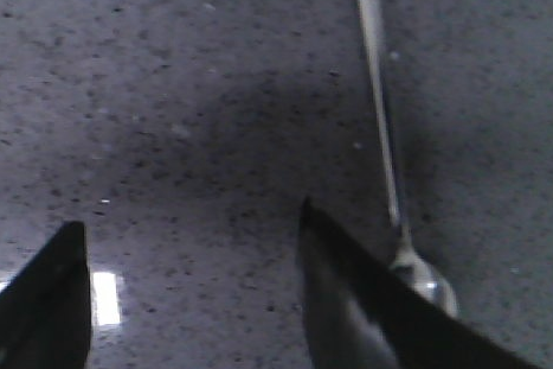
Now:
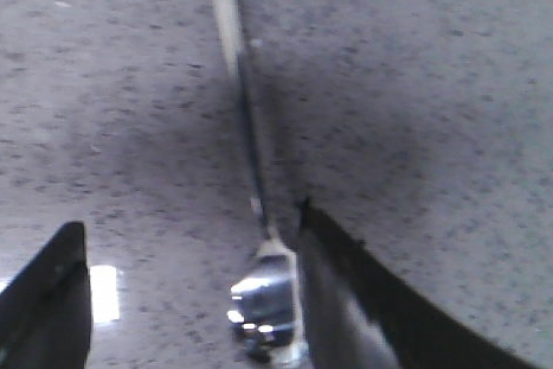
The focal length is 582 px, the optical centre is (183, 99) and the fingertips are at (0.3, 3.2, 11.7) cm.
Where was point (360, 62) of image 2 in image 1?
[494, 81]
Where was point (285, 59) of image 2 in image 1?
[422, 74]
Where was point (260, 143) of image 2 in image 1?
[397, 154]
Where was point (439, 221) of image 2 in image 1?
out of view
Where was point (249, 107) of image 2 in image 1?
[389, 117]
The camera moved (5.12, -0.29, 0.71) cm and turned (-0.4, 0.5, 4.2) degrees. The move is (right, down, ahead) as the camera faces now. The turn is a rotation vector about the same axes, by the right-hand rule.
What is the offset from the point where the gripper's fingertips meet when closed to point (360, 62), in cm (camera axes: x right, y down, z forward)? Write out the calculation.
In image 1: (494, 81)
Lens distortion: small
Without the rotation = (494, 81) rotated by (0.4, -0.5, -4.2) degrees = (485, 55)
Parallax in x = 485 - 360 = 125 px
Pixels from centre = 485 - 183 = 302 px
Depth = (focal length * move right - pixels from centre * move ahead) / parallax = (582 * 5.12 - 302 * 0.71) / 125 = (2979.84 - 214.42) / 125 = 2765.42 / 125 = 22.1 cm
Right of the camera = (x - centre x) * depth / focal length = (360 - 183) * 22.1 / 582 = 6.7 cm
Down from the camera = (y - centre y) * depth / focal length = (62 - 99) * 22.1 / 582 = -1.4 cm
From the fingertips = (right, down, depth) - fingertips = (6.7, -1.4, 22.1) - (0.3, 3.2, 11.7) = (6.4, -4.6, 10.4) cm
Between the fingers? no
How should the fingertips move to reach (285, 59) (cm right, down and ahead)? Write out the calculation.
In image 1: (422, 74)
Lens distortion: small
Without the rotation = (422, 74) rotated by (0.4, -0.5, -4.2) degrees = (414, 53)
Parallax in x = 414 - 285 = 129 px
Pixels from centre = 414 - 183 = 231 px
Depth = (focal length * move right - pixels from centre * move ahead) / parallax = (582 * 5.12 - 231 * 0.71) / 129 = (2979.84 - 164.01) / 129 = 2815.83 / 129 = 21.8 cm
Right of the camera = (x - centre x) * depth / focal length = (285 - 183) * 21.8 / 582 = 3.8 cm
Down from the camera = (y - centre y) * depth / focal length = (59 - 99) * 21.8 / 582 = -1.5 cm
From the fingertips = (right, down, depth) - fingertips = (3.8, -1.5, 21.8) - (0.3, 3.2, 11.7) = (3.5, -4.7, 10.1) cm
Between the fingers? no
